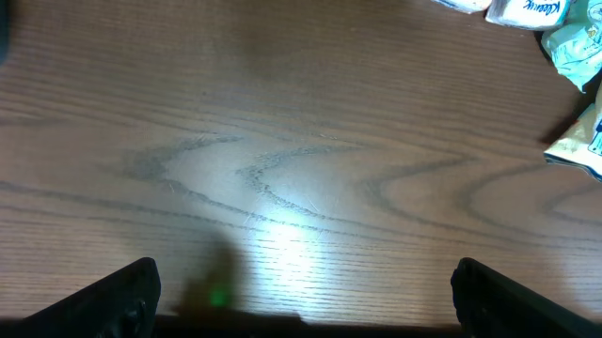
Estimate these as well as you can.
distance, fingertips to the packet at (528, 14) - 27 centimetres.
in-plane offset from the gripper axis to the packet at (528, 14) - Right 18 centimetres, then up 8 centimetres.
